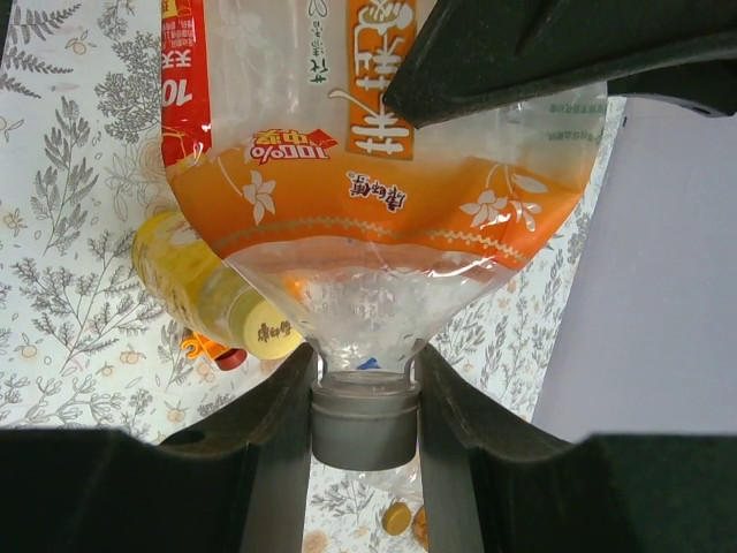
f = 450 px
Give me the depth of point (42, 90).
Point (42, 90) sits about 303mm away.

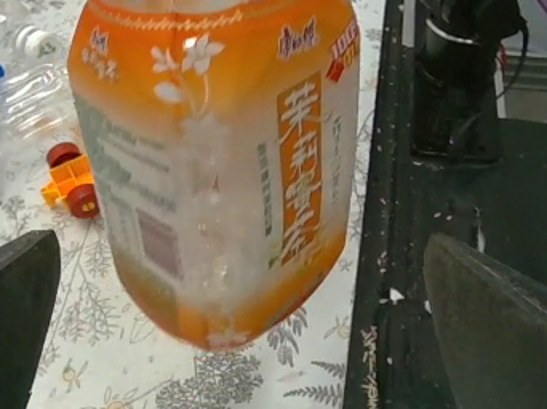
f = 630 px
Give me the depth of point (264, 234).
Point (264, 234) sits about 216mm away.

